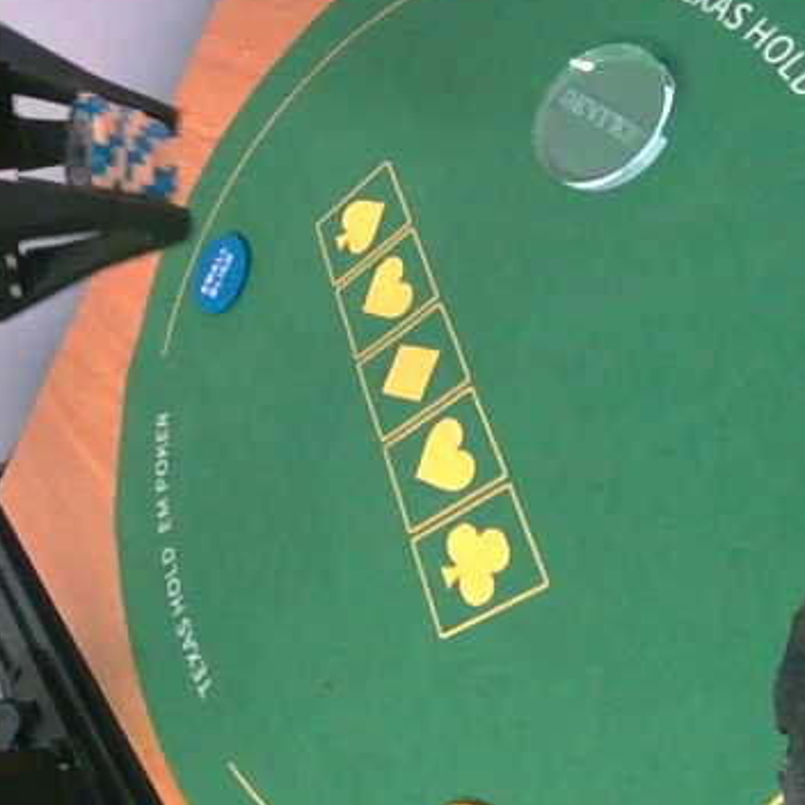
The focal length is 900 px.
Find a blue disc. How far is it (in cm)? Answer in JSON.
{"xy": [222, 266], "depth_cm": 52.6}
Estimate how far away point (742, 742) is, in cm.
27.2
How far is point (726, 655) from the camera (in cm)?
28.2
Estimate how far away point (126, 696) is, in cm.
49.7
